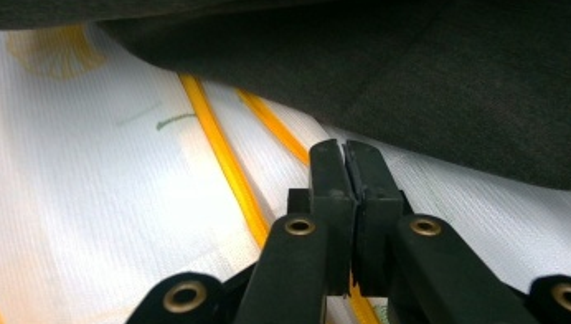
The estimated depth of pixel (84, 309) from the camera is 0.11 m.
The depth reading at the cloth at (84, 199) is 0.12 m.
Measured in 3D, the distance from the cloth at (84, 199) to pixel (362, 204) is 0.09 m.
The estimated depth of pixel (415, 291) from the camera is 0.06 m.
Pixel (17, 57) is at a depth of 0.15 m.
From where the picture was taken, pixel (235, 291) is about 0.07 m away.
